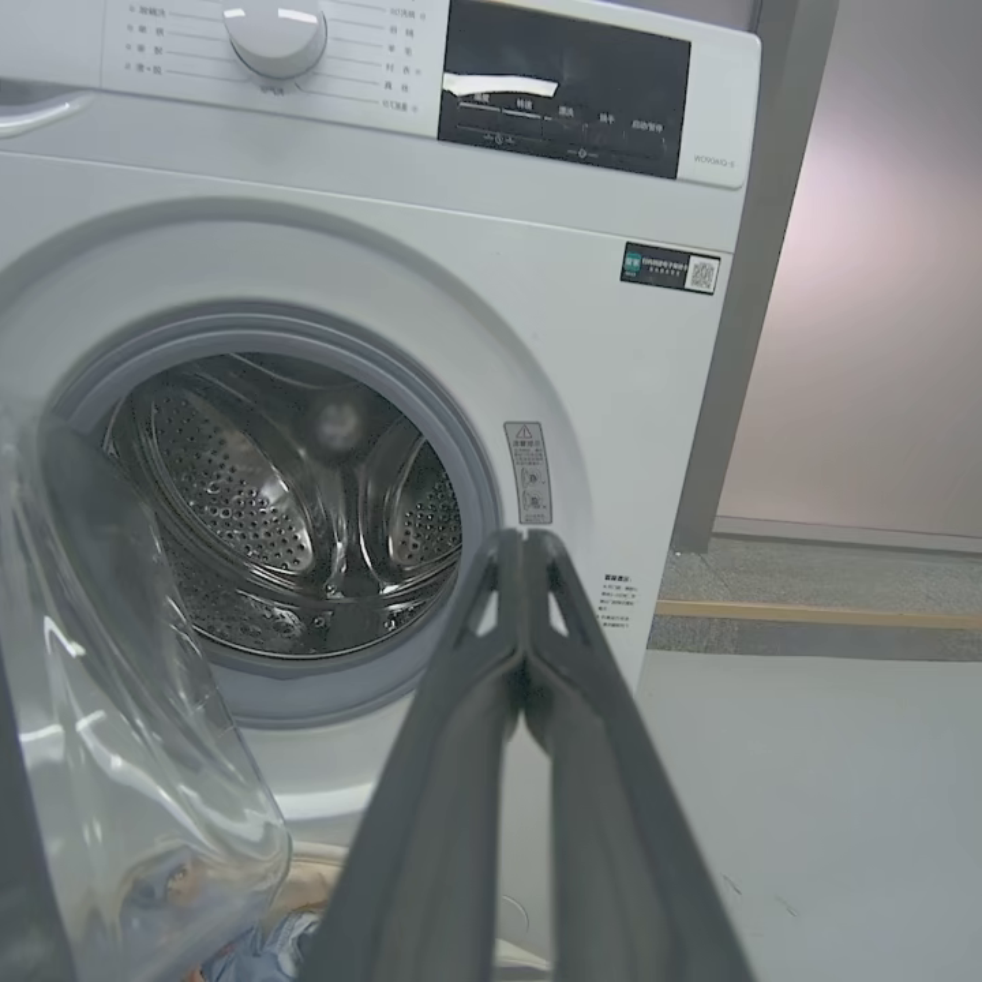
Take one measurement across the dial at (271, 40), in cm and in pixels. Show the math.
Physical span ≈ 5.3 cm
Edge pixels: (229, 40), (326, 40)
Apparent span = 326 - 229 = 97 px
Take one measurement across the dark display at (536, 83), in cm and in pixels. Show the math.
Physical span ≈ 14.9 cm
Edge pixels: (445, 68), (683, 109)
Apparent span = √((683 - 445)² + (109 - 68)²) = 242 px
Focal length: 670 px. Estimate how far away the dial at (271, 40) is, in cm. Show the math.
Depth = focal length × physical span / apparent span = 670 × 5.3 / 97 = 36.6 cm
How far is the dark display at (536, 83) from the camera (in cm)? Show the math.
Depth = focal length × physical span / apparent span = 670 × 14.9 / 242 = 41.3 cm
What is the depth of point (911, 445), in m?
1.69
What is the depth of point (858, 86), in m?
1.38
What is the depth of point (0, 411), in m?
0.42
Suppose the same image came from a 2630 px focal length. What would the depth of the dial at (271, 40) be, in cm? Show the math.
Depth = focal length × physical span / apparent span = 2630 × 5.3 / 97 = 143.7 cm
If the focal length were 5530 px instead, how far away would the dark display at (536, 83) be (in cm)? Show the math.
Depth = focal length × physical span / apparent span = 5530 × 14.9 / 242 = 340.5 cm
